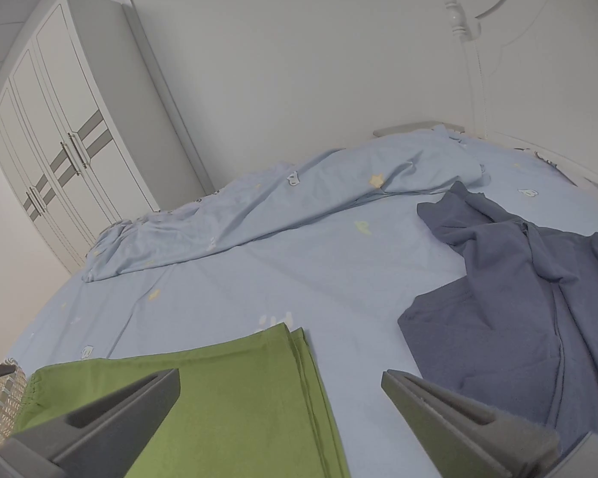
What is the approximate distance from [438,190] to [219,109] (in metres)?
1.352

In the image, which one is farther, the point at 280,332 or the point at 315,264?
the point at 315,264

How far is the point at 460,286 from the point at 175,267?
0.546 meters

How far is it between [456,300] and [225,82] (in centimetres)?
153.0

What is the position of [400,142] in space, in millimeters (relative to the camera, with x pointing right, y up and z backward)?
(270, 258, -547)

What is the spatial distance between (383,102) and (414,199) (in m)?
1.082

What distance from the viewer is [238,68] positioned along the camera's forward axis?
113.0cm

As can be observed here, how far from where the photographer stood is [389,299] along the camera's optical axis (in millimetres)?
243

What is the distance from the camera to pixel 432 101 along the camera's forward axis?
114.0cm

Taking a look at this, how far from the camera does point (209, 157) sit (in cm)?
143.7

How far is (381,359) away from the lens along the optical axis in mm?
186

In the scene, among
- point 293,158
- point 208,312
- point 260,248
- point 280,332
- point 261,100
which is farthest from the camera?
point 293,158

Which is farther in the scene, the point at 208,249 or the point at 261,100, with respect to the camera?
the point at 261,100

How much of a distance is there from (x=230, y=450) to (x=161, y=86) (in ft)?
5.877

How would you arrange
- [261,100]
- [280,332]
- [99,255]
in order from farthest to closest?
[261,100], [99,255], [280,332]

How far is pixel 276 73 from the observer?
1.146 m

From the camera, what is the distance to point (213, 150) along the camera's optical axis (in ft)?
4.625

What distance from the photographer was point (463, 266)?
24.9 cm

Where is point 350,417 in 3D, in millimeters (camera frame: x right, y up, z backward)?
(47, -145, -147)

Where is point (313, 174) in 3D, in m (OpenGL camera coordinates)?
(0.036, 0.155, -0.529)

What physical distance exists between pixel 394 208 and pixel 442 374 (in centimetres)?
32.6

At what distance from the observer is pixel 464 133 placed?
773mm

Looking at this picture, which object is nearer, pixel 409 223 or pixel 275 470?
pixel 275 470
